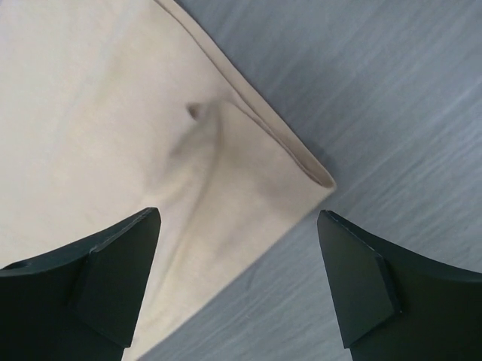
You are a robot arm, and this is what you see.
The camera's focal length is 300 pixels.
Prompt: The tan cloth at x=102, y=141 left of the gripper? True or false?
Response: true

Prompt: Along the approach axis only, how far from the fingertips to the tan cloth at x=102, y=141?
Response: 11.5 cm

